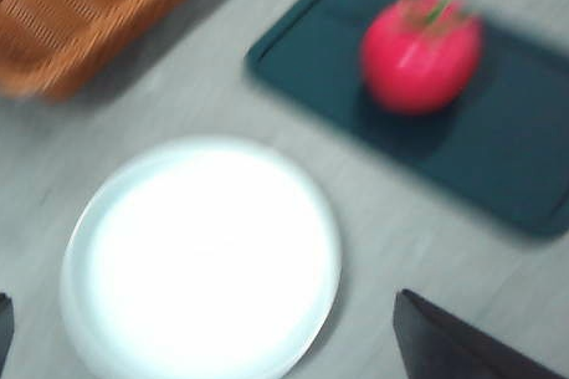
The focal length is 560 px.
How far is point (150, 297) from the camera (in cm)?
38.6
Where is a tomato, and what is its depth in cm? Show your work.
Location: (420, 50)
Endpoints: (380, 13), (460, 93)
Apparent span = sqrt((460 - 380)**2 + (93 - 13)**2) = 113 px
Physical span ~ 7.8 cm
Depth = focal length * physical span / apparent span = 560 * 7.8 / 113 = 38.7 cm
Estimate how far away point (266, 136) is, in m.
0.437
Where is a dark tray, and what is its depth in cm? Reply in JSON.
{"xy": [529, 164], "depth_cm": 38.9}
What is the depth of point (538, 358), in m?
0.335
